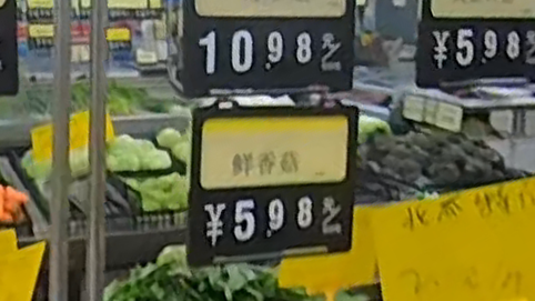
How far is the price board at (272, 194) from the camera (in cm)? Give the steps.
Opposite edges: (190, 183), (355, 183)
Real size ≈ 20.1 cm
Size in the image = 355 − 190 = 165 px
Focal length ≈ 780 px
Distance = focal length × real size ÷ size in the image = 780 × 20.1 ÷ 165 = 95.0 cm
